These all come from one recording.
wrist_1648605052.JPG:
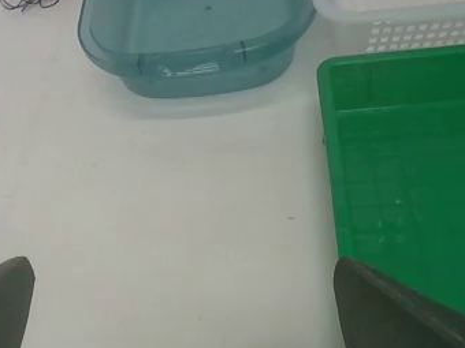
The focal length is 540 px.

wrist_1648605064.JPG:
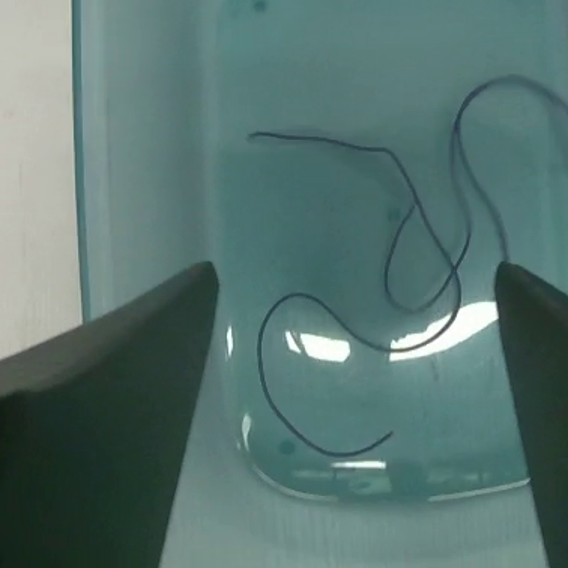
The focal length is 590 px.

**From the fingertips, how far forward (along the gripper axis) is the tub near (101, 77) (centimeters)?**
12.0 cm

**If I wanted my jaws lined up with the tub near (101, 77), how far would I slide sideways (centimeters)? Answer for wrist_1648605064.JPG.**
10.6 cm left

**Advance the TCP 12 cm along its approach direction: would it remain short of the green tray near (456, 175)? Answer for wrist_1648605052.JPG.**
yes

